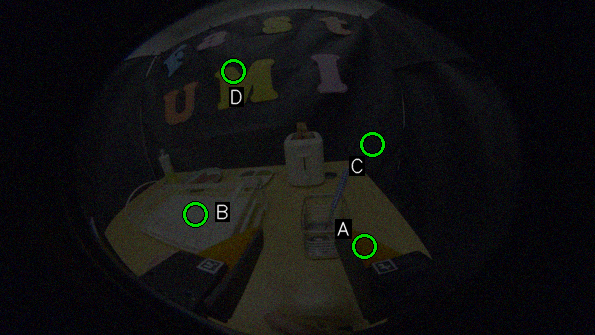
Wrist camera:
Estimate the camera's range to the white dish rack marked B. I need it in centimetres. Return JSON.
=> {"answer_cm": 32.6}
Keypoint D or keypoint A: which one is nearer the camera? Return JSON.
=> {"answer": "keypoint A"}
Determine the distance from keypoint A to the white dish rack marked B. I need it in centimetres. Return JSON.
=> {"answer_cm": 42.5}
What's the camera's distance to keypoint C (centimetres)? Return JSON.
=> {"answer_cm": 72.2}
